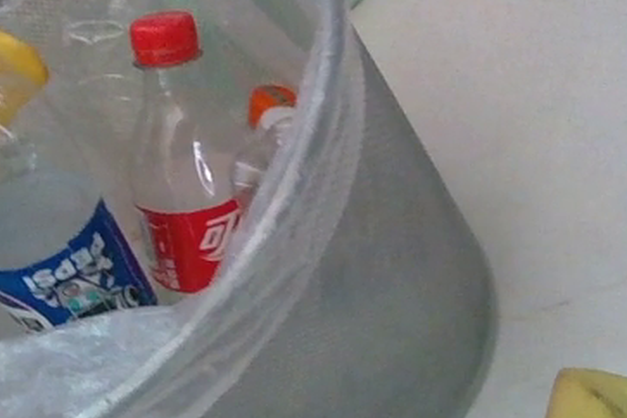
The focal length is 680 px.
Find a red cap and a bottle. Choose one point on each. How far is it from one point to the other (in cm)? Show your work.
Red cap: at (163, 37), depth: about 29.2 cm
Bottle: at (185, 139), depth: about 30.8 cm
Offset in the image plane: about 4.4 cm
Depth offset = 30.8 - 29.2 = 1.6 cm
Distance = sqrt(offset in the image plane^2 + depth offset^2) = sqrt(4.4^2 + 1.6^2) = 4.7 cm
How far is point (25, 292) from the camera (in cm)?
26.8
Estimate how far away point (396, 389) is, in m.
0.325
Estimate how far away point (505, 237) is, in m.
0.438
